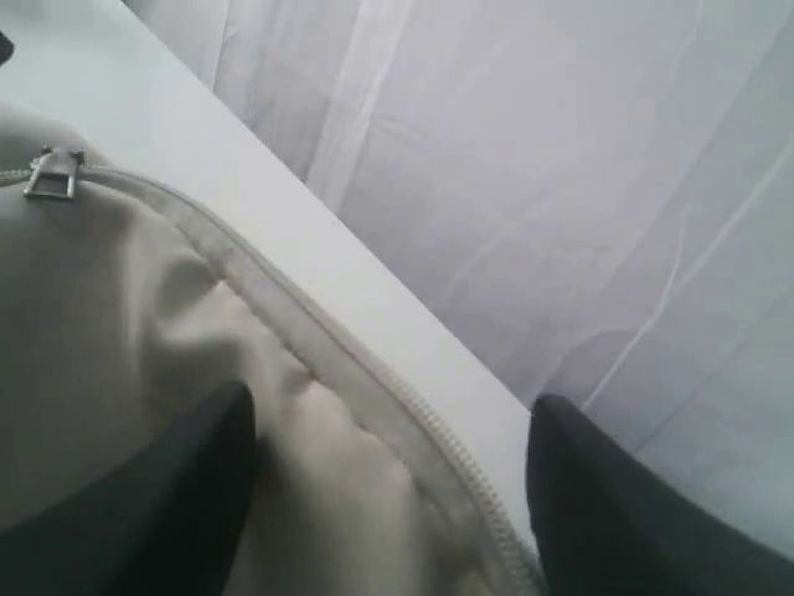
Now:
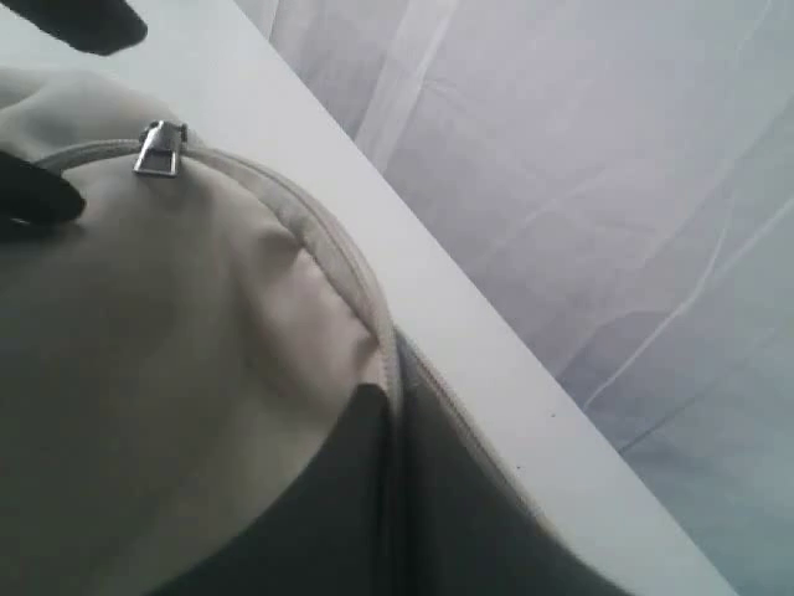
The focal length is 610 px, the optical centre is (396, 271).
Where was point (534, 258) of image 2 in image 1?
[496, 288]
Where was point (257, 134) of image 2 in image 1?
[202, 182]
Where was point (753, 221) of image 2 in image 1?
[708, 230]
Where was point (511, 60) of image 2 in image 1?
[455, 92]
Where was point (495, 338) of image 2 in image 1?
[464, 371]
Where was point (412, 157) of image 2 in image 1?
[365, 196]
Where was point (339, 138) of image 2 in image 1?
[288, 181]
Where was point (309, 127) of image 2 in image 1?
[256, 172]
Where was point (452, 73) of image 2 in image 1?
[397, 110]
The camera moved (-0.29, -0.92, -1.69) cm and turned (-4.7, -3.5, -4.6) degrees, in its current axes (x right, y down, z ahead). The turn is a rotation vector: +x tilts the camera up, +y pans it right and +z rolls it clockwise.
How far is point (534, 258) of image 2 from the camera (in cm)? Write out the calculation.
Match in image 1: (496, 288)
Lens distortion: small
Without the rotation = (496, 288) rotated by (4.7, 3.5, 4.6) degrees = (535, 247)
Shift in y = 247 − 258 = -11 px
Pixels from centre = 247 − 271 = -24 px
Depth = (focal length × move down − pixels from centre × move ahead) / shift = (610 × (-0.92) − (-24) × (-1.69)) / (-11) = (-561.2 − 40.56) / (-11) = -601.76 / (-11) = 54.7 cm
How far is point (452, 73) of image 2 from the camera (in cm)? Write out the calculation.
Match in image 1: (397, 110)
Lens distortion: small
Without the rotation = (397, 110) rotated by (4.7, 3.5, 4.6) degrees = (450, 57)
Shift in y = 57 − 73 = -16 px
Pixels from centre = 57 − 271 = -214 px
Depth = (focal length × move down − pixels from centre × move ahead) / shift = (610 × (-0.92) − (-214) × (-1.69)) / (-16) = (-561.2 − 361.66) / (-16) = -922.86 / (-16) = 57.7 cm
